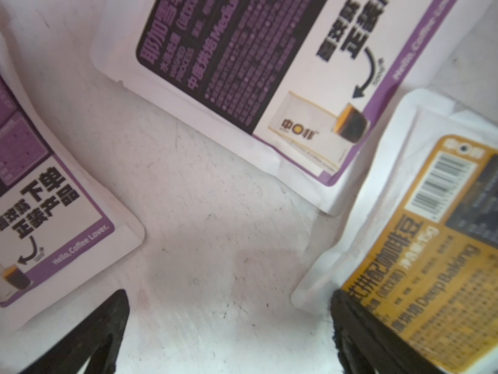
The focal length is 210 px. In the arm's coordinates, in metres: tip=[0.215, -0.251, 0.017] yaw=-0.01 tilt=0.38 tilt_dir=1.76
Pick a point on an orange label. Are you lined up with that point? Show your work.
Orange label: at (432, 259)
Spot straight below the gripper: (229, 290)
Offset right in the image ≈ 0.082 m
Offset up in the image ≈ 0.024 m
Image right, in the arm's axes = (cos(yaw), sin(yaw)) = (cos(-0.01), sin(-0.01)) = (1.000, -0.010)
Image up, in the arm's axes = (-sin(yaw), cos(yaw)) = (0.010, 1.000)
Move = offset right × image right + offset up × image up = 0.082 × (1.000, -0.010) + 0.024 × (0.010, 1.000) = (0.082, 0.023) m
New position = tip + move = (0.215, -0.251) + (0.082, 0.023) = (0.297, -0.228) m
Distance to move = √(0.082² + 0.023²) = 0.085 m
Lined up (within 0.02 m)? 0.085 ≥ 0.02, so no
